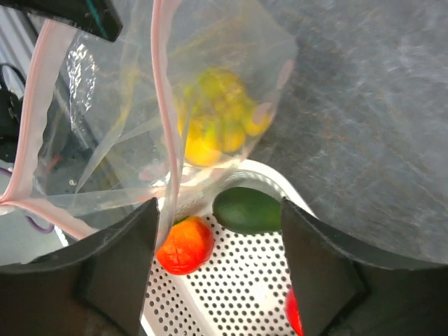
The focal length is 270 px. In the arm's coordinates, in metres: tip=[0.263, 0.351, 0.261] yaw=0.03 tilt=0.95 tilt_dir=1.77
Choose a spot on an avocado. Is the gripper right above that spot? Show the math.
Avocado: pixel (245, 210)
Where the gripper would land: (256, 195)
Gap right in the picture ≈ -0.014 m
Gap up in the picture ≈ -0.018 m
Picture right, in the arm's axes = (cos(yaw), sin(yaw)) = (cos(0.03), sin(0.03)) = (1.000, 0.030)
Picture up, in the arm's axes = (-sin(yaw), cos(yaw)) = (-0.030, 1.000)
Move = gap right × picture right + gap up × picture up = -0.014 × (1.000, 0.030) + (-0.018) × (-0.030, 1.000) = (-0.013, -0.018) m
New position = tip + move = (0.263, 0.351) + (-0.013, -0.018) = (0.250, 0.333) m
Distance to move = √((-0.013)² + (-0.018)²) = 0.022 m
Lined up (within 0.02 m)? 0.022 ≥ 0.02, so no
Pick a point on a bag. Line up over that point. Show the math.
Bag: pixel (108, 147)
Where the gripper would land: (256, 195)
Gap right in the picture ≈ -0.240 m
Gap up in the picture ≈ 0.075 m
Picture right, in the arm's axes = (cos(yaw), sin(yaw)) = (cos(0.03), sin(0.03)) = (1.000, 0.030)
Picture up, in the arm's axes = (-sin(yaw), cos(yaw)) = (-0.030, 1.000)
Move = gap right × picture right + gap up × picture up = -0.240 × (1.000, 0.030) + 0.075 × (-0.030, 1.000) = (-0.242, 0.068) m
New position = tip + move = (0.263, 0.351) + (-0.242, 0.068) = (0.021, 0.419) m
Distance to move = √((-0.242)² + 0.068²) = 0.251 m
Lined up already (within 0.02 m)? 0.251 ≥ 0.02, so no
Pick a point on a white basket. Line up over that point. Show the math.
White basket: pixel (234, 297)
Where the gripper would land: (256, 195)
Gap right in the picture ≈ -0.039 m
Gap up in the picture ≈ -0.146 m
Picture right, in the arm's axes = (cos(yaw), sin(yaw)) = (cos(0.03), sin(0.03)) = (1.000, 0.030)
Picture up, in the arm's axes = (-sin(yaw), cos(yaw)) = (-0.030, 1.000)
Move = gap right × picture right + gap up × picture up = -0.039 × (1.000, 0.030) + (-0.146) × (-0.030, 1.000) = (-0.035, -0.147) m
New position = tip + move = (0.263, 0.351) + (-0.035, -0.147) = (0.228, 0.204) m
Distance to move = √((-0.035)² + (-0.147)²) = 0.151 m
Lined up already (within 0.02 m)? 0.151 ≥ 0.02, so no
